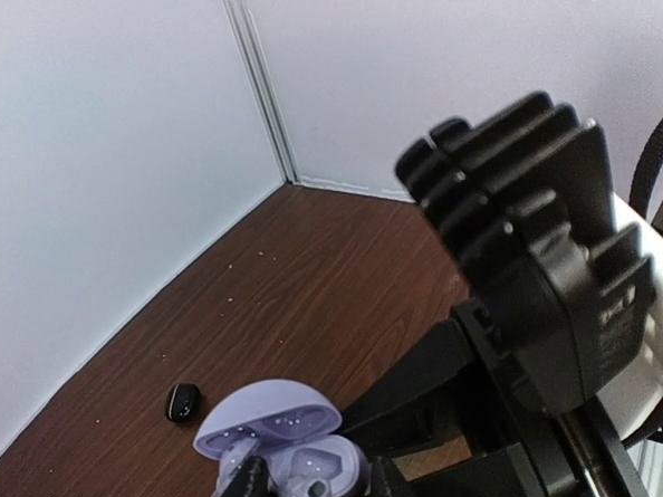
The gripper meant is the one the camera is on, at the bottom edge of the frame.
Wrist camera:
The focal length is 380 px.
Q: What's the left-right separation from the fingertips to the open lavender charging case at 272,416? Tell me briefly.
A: Just about 13 mm left.
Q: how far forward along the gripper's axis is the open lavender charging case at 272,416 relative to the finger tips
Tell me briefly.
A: 13 mm in the pointing direction.
